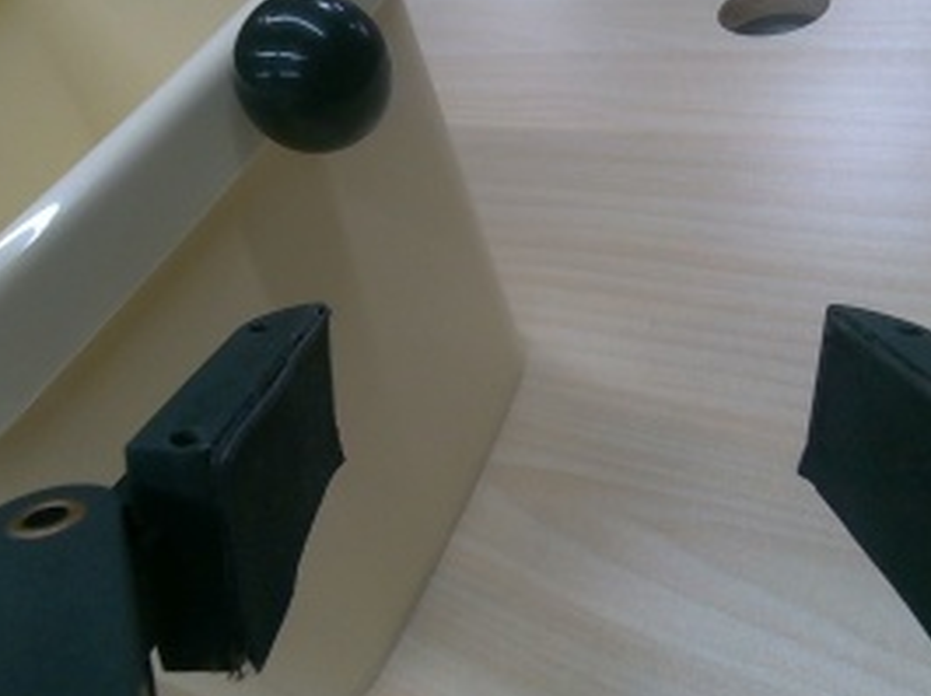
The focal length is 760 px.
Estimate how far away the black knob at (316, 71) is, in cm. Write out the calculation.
True size ~ 2.4 cm
Opposite edges: (236, 71), (386, 71)
Size in the image = 386 - 236 = 150 px
Depth = focal length * true size / size in the image = 760 * 2.4 / 150 = 12.2 cm
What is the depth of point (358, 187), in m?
0.166
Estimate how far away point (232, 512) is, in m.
0.068
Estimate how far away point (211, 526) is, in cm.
6.7
